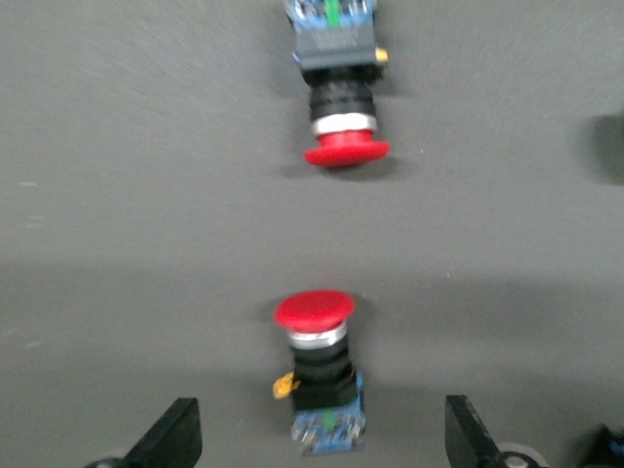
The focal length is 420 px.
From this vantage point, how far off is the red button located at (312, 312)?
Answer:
The red button located at (312, 312) sits about 201mm away.
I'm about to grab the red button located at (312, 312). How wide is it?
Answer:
About 37mm, judging by the image.
